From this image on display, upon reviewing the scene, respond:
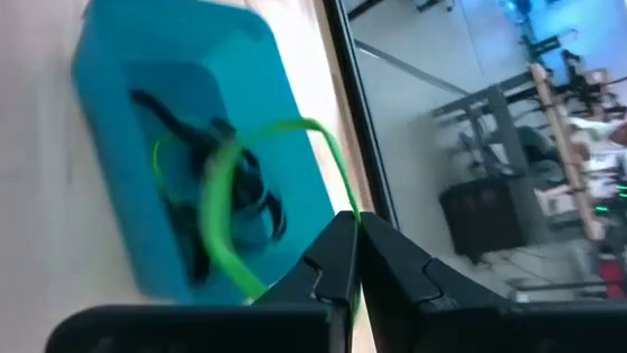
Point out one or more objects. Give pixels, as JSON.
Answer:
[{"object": "green rubber band", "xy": [215, 211]}]

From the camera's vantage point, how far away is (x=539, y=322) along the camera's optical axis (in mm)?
34

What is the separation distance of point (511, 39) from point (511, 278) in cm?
254.6

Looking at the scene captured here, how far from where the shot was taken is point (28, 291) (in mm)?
188

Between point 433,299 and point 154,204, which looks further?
point 154,204

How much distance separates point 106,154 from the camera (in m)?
0.214

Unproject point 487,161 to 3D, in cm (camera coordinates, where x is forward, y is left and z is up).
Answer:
(296.8, -144.5, 12.6)

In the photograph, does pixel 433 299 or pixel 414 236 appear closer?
pixel 433 299

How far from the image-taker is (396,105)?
2570 millimetres

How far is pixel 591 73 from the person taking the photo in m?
2.665

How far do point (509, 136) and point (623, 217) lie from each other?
1031mm

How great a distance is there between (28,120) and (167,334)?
0.751 feet

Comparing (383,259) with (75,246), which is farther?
(75,246)

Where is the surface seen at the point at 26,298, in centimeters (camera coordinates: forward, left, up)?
(18.7, 14.2, -6.0)

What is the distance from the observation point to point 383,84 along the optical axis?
2516 millimetres

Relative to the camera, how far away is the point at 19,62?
0.691ft

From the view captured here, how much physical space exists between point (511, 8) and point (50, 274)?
4686mm

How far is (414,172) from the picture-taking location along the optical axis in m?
2.463
